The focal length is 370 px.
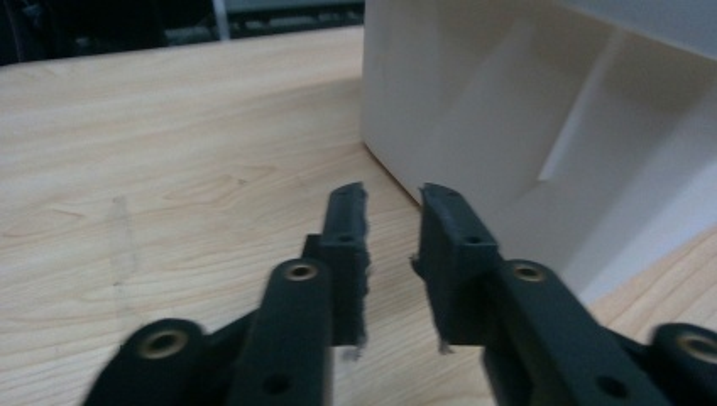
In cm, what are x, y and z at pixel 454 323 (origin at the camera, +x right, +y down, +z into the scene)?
(2.1, 2.6, 8.0)

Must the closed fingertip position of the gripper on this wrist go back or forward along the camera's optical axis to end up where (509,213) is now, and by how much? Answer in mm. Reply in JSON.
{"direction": "forward", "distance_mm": 36}

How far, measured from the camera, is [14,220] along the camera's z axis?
0.591ft

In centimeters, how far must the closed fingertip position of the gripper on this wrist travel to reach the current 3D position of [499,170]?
5.9

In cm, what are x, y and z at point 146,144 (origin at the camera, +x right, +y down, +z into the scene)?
(-13.4, -3.7, 23.0)

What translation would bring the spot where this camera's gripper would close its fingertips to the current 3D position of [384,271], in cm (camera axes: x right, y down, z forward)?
(0.3, 2.5, 6.0)

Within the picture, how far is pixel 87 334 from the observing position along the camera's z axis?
0.143 metres

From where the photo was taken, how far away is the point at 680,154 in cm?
9.5

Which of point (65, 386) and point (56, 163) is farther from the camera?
point (56, 163)

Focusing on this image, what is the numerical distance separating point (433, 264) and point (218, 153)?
182 mm

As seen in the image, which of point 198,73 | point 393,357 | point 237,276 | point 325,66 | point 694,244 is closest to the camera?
point 393,357

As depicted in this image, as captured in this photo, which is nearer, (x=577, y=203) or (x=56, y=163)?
(x=577, y=203)

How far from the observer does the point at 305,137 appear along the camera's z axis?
0.246m

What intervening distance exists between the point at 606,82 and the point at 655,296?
13.7 cm

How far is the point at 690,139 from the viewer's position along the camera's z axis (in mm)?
83

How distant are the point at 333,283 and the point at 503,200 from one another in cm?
9.8

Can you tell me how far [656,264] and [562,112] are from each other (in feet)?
0.462

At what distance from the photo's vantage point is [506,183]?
14.4 centimetres

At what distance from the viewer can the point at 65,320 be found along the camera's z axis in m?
0.146

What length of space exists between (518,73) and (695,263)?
0.529 feet

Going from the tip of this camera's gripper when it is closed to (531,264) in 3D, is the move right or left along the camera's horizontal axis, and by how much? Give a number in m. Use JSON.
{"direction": "right", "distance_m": 0.026}

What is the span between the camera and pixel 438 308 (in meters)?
0.084

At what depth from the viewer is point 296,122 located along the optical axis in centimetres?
25.9

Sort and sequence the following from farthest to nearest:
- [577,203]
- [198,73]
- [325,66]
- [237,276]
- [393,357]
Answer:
[325,66], [198,73], [237,276], [393,357], [577,203]

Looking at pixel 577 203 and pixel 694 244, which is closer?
pixel 577 203

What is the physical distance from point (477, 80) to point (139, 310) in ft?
0.538

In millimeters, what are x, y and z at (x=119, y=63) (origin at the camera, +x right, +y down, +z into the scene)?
(-200, -117, 304)
